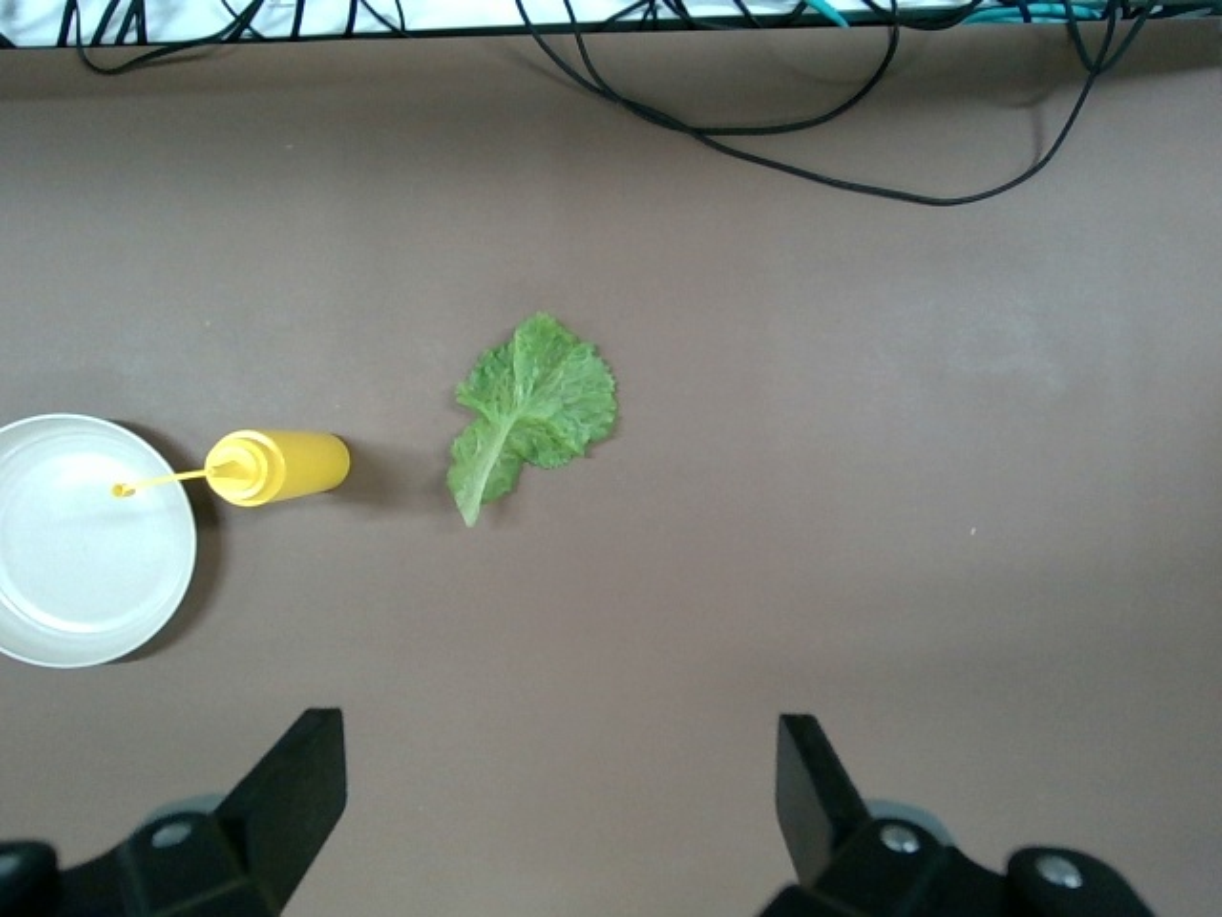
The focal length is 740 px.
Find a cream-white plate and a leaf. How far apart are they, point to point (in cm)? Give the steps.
Cream-white plate: at (96, 564), depth: about 58.8 cm
Leaf: at (541, 390), depth: about 58.7 cm
Difference across the image: about 38.5 cm
Depth difference = 58.8 - 58.7 = 0.1 cm
Straight-line distance = sqrt(difference across the image^2 + depth difference^2) = sqrt(38.5^2 + 0.1^2) = 38.5 cm
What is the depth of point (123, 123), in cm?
58.8
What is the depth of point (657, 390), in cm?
60.8
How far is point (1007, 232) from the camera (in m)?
0.61
